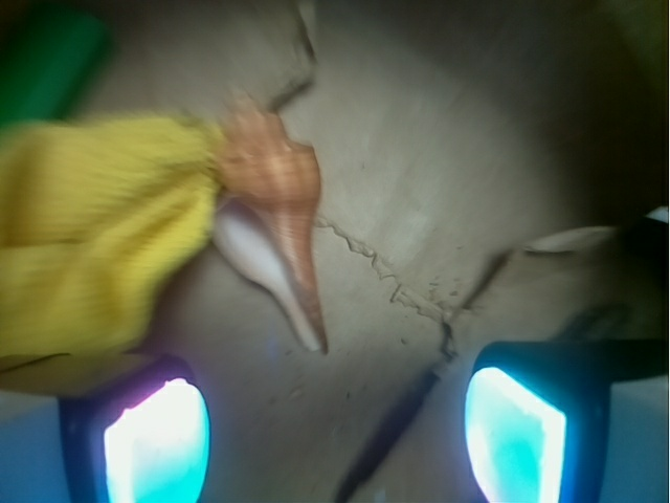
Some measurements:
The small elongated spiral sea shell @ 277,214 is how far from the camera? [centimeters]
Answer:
9.4
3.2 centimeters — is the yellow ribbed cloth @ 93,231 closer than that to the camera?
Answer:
No
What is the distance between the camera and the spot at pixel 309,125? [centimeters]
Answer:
11.9
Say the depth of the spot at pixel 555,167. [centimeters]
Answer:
13.3
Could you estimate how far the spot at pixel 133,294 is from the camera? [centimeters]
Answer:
7.4
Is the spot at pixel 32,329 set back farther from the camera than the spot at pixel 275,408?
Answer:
No
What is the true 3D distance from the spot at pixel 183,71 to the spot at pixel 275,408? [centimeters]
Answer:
11.8
